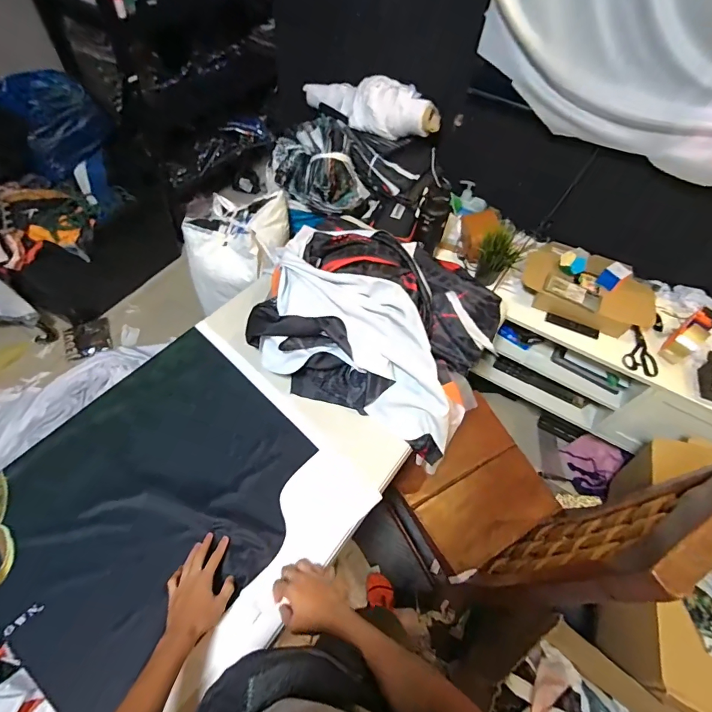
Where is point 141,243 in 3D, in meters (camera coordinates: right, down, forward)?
(-1.080, -0.569, 1.982)

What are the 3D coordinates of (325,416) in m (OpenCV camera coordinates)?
(-0.068, 0.135, 0.881)

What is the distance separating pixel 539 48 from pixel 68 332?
81.79 inches

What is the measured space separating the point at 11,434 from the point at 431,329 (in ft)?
5.342

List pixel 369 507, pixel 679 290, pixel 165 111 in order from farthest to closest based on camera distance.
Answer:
pixel 165 111
pixel 679 290
pixel 369 507

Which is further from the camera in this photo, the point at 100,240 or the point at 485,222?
the point at 100,240

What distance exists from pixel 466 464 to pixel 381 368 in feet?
1.460

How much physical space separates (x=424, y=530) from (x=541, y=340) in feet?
2.399

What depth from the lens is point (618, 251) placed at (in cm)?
118.4

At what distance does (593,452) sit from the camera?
1.535 metres

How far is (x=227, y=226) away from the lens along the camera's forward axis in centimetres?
123.5

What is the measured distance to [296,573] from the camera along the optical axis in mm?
655

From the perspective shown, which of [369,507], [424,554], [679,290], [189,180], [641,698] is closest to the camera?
[369,507]

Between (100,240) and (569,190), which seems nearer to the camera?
(569,190)

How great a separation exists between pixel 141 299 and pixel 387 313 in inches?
62.61

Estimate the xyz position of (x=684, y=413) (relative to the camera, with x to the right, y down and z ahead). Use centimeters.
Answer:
(92.7, 16.3, 111.0)

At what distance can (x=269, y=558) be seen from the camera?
70.3 centimetres

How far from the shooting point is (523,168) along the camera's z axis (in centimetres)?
124.4

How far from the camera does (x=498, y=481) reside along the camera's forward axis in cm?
107.1

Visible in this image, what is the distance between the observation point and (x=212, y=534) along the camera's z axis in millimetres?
710

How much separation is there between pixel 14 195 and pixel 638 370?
2240 millimetres

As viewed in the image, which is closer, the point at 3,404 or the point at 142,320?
the point at 3,404

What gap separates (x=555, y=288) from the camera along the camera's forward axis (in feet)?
3.904
